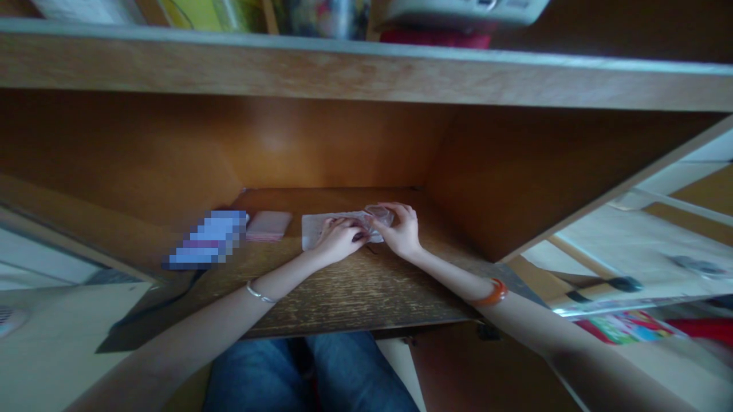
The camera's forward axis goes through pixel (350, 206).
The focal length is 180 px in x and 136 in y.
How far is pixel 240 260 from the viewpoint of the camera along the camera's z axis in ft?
1.069

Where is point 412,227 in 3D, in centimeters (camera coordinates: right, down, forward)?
(10.4, 4.6, 30.5)

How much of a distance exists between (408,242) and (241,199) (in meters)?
0.460

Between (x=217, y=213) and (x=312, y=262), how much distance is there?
0.762 feet

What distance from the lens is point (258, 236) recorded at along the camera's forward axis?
36.8 centimetres

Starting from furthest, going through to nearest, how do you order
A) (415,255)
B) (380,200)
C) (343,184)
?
1. (343,184)
2. (380,200)
3. (415,255)

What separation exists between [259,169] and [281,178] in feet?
0.203

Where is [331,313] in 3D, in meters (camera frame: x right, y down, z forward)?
(-0.026, 0.200, 0.259)

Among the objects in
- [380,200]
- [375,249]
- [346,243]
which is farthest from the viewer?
[380,200]

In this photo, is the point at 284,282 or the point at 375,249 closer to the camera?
the point at 284,282

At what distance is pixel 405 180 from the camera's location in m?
0.558

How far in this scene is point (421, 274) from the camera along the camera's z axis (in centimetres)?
31.8

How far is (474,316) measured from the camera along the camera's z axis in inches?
10.59

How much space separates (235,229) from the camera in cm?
39.0

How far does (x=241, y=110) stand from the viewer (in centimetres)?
37.6

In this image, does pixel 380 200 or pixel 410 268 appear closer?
pixel 410 268

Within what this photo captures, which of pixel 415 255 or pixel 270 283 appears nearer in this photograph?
pixel 270 283

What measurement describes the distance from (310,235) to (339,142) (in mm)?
316

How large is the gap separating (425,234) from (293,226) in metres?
0.303

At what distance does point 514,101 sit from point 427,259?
0.258 metres

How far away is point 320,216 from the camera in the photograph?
1.483ft

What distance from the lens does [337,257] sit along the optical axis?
1.031ft

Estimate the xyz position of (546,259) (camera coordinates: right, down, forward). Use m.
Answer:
(0.482, 0.171, 0.447)
